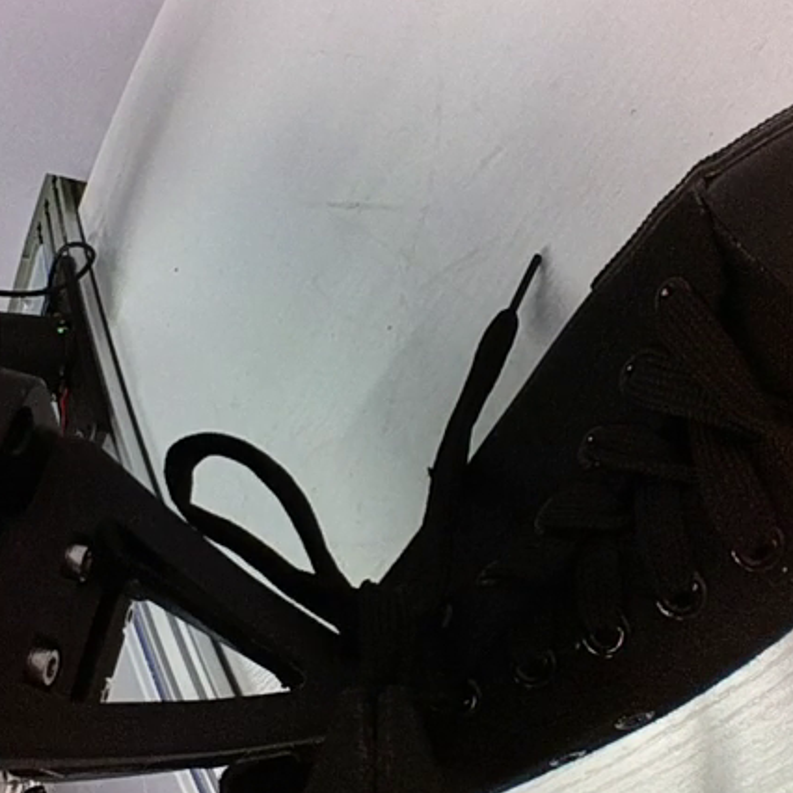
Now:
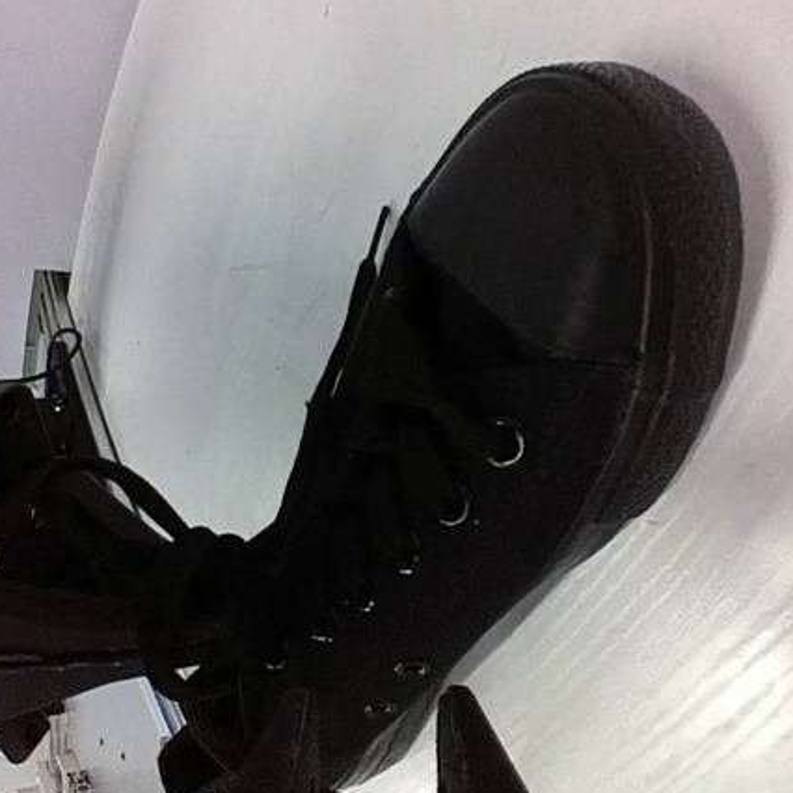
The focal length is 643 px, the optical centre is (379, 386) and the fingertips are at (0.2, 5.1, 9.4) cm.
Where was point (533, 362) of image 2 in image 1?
out of view
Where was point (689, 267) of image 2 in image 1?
out of view
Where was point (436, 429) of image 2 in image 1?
[761, 461]
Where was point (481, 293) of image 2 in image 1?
out of view
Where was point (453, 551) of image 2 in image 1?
[739, 597]
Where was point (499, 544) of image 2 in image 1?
out of view
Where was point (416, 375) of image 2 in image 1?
[736, 393]
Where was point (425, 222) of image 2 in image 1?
[736, 214]
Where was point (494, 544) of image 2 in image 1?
[790, 594]
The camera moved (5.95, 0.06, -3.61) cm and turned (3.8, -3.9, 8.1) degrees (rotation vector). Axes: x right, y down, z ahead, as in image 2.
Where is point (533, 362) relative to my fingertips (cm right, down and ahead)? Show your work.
Match in image 1: out of view, so can't triangulate
Estimated depth ≈ 11.0 cm
Right of the camera = (x − centre x) × depth / focal length = (533 − 379) × 11.0 / 643 = 2.6 cm
Down from the camera = (y − centre y) × depth / focal length = (362 − 386) × 11.0 / 643 = -0.4 cm
From the fingertips = (right, down, depth) − fingertips = (2.6, -0.4, 11.0) − (0.2, 5.1, 9.4) = (2.4, -5.5, 1.6) cm
Between the fingers? no
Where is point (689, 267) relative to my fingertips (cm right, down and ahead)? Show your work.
Match in image 1: out of view, so can't triangulate
Estimated depth ≈ 9.8 cm
Right of the camera ≈ 5.2 cm
Down from the camera ≈ -2.0 cm
From the fingertips = (right, down, depth) − fingertips = (5.2, -2.0, 9.8) − (0.2, 5.1, 9.4) = (5.0, -7.1, 0.4) cm
Between the fingers? no
